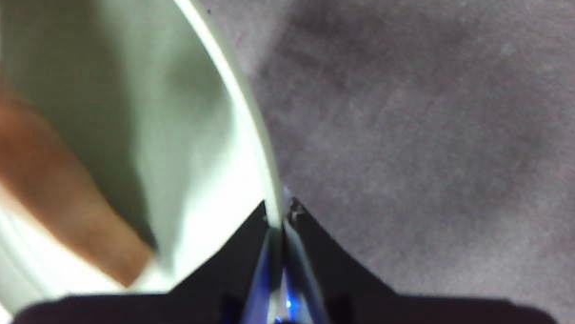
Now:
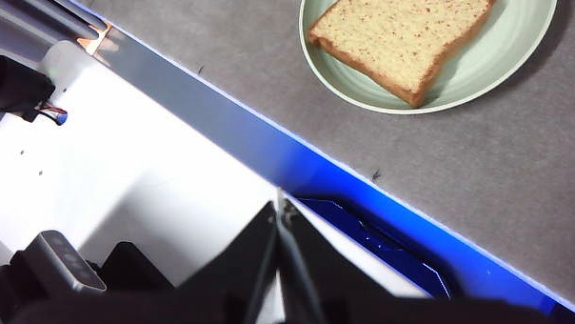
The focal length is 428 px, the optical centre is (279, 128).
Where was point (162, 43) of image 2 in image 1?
hidden
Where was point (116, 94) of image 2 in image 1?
hidden
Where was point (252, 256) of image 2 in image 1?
on the gripper
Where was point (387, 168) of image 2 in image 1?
out of view
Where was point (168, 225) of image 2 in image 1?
out of view
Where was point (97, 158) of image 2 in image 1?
hidden
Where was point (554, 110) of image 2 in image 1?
out of view
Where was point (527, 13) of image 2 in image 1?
out of view
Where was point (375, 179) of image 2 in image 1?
out of view
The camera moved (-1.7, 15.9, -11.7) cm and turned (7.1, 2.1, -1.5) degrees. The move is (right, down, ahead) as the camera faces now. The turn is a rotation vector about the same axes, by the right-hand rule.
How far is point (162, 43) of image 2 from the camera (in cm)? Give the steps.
Same point in image 1: hidden, so can't triangulate
Estimated depth ~ 48.0 cm
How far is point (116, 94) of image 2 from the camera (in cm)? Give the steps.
Same point in image 1: hidden, so can't triangulate
Estimated depth ~ 48.3 cm
